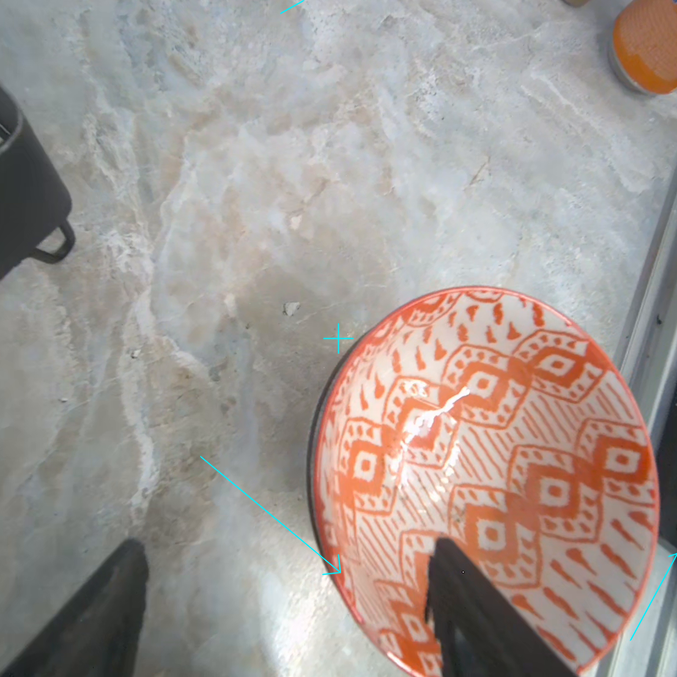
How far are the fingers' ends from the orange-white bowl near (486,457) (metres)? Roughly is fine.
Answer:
0.12 m
